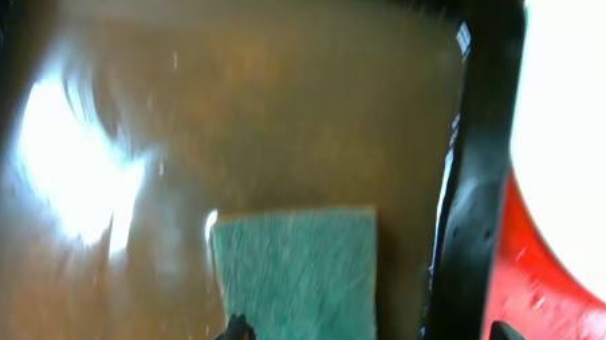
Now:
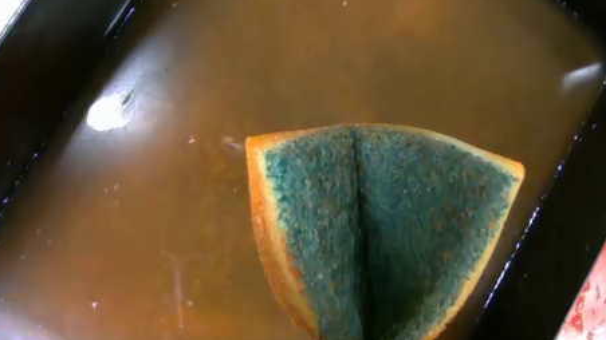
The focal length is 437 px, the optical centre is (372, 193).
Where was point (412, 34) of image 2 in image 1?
[247, 88]
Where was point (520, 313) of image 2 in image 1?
[451, 324]
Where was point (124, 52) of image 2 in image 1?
out of view
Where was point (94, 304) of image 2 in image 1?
out of view
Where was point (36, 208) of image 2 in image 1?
out of view
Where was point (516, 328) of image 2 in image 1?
out of view
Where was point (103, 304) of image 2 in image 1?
out of view
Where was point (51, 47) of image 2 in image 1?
out of view
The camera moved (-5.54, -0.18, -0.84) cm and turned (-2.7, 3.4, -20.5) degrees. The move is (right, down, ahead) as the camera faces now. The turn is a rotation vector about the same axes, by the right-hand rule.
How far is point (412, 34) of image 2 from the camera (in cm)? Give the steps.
In image 1: (247, 88)
Lens distortion: small
With the camera's turn undone = (247, 88) rotated by (2.7, -3.4, 20.5) degrees = (267, 21)
Disparity in x = 267 − 412 = -145 px
Pixels from centre = 267 − 372 = -105 px
Depth = (focal length × move right − pixels from centre × move ahead) / disparity = (437 × (-5.54) − (-105) × (-0.84)) / (-145) = (-2420.98 − 88.2) / (-145) = -2509.18 / (-145) = 17.3 cm
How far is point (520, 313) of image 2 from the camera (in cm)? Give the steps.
In image 1: (451, 324)
Lens distortion: small
With the camera's turn undone = (451, 324) rotated by (2.7, -3.4, 20.5) degrees = (378, 316)
Disparity in x = 378 − 520 = -142 px
Pixels from centre = 378 − 372 = 6 px
Depth = (focal length × move right − pixels from centre × move ahead) / disparity = (437 × (-5.54) − 6 × (-0.84)) / (-142) = (-2420.98 − (-5.04)) / (-142) = -2415.94 / (-142) = 17.0 cm
